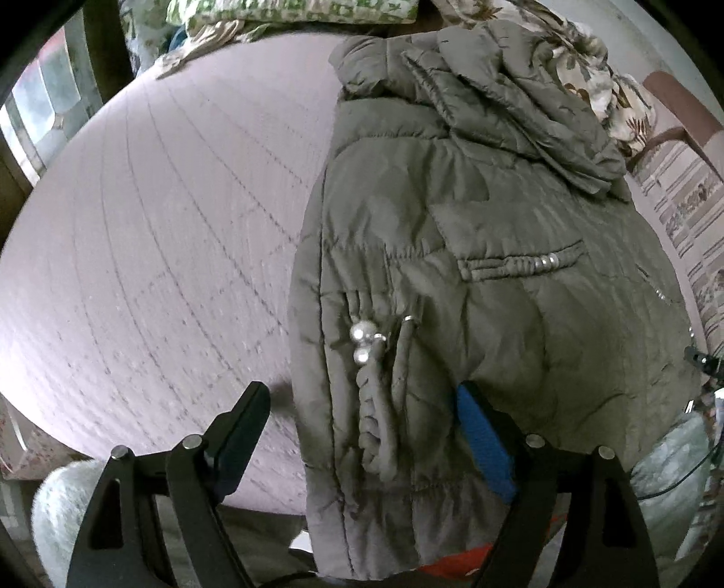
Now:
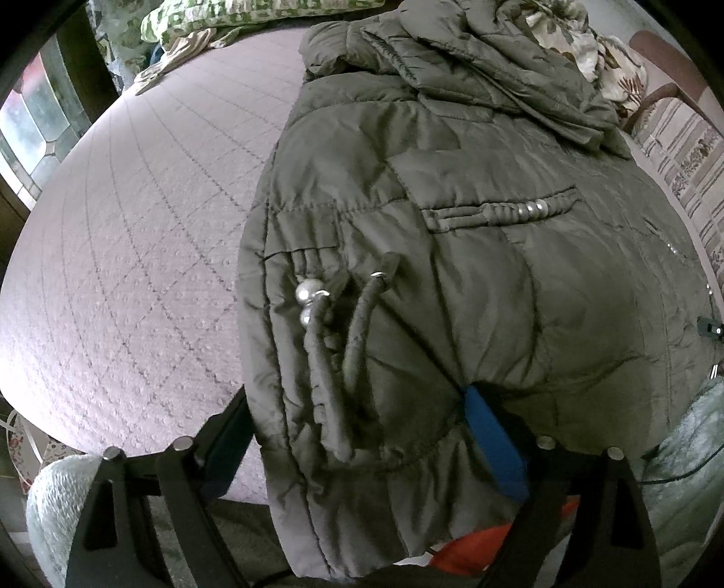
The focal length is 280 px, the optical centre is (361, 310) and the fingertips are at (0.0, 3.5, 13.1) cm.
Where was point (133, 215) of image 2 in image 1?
[159, 217]
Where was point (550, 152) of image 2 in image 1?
[560, 201]
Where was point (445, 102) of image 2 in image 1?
[475, 144]
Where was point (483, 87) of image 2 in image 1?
[510, 132]
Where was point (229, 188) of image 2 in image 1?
[267, 205]
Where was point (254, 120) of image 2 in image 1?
[287, 132]
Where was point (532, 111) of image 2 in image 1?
[551, 160]
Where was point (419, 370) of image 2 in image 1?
[446, 406]
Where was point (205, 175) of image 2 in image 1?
[240, 185]
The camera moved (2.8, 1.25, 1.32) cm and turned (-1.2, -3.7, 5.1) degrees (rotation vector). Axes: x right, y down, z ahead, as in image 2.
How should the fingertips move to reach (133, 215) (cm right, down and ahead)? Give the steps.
Match in image 1: (159, 217)
Lens distortion: too large to triangulate
Depth ≈ 14.0 cm
Right of the camera ≈ -16.1 cm
Down from the camera ≈ -6.7 cm
Offset = (right, down, depth) - fingertips = (-16.1, -6.7, 14.0) - (0.0, 3.5, 13.1) = (-16.1, -10.2, 0.9) cm
Is that point where the fingertips would close? no
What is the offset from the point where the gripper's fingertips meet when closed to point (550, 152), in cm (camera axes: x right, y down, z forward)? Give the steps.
Match in image 1: (560, 201)
Lens distortion: significant, but it mostly cancels in the depth
Without the rotation = (560, 201) rotated by (1.2, 3.7, -5.1) degrees = (579, 169)
Shift in x = 579 - 550 = 29 px
Pixels from centre = 579 - 361 = 218 px
Depth = (focal length · move right - pixels from centre · move ahead) / shift = (280 · 2.8 - 218 · 1.32) / 29 = (784 - 287.76) / 29 = 496.24 / 29 = 17.1 cm
Right of the camera ≈ 16.3 cm
Down from the camera ≈ -13.6 cm
Offset = (right, down, depth) - fingertips = (16.3, -13.6, 17.1) - (0.0, 3.5, 13.1) = (16.3, -17.1, 4.0) cm
Is that point where the fingertips would close? no
